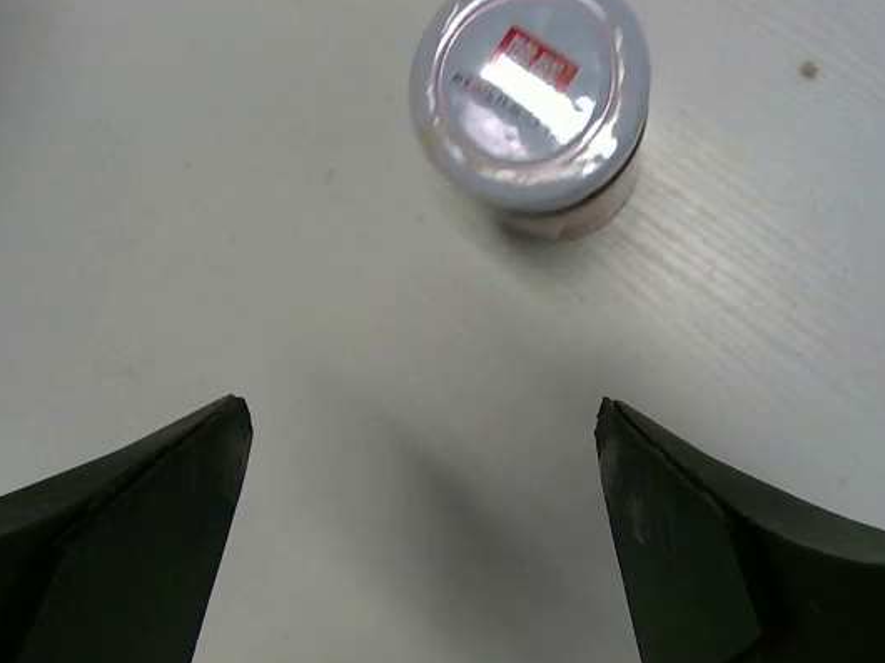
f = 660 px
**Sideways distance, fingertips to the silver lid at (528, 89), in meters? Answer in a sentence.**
Laterally, the silver lid at (528, 89) lies away from the gripper tips by 0.026 m right.

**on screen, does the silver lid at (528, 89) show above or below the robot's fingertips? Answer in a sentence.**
In the 2D image, the silver lid at (528, 89) is above the robot's fingertips.

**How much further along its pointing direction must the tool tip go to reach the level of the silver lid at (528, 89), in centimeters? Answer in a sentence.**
Looking down the gripper's axis, the fingertips are behind the silver lid at (528, 89) by 7.0 cm.

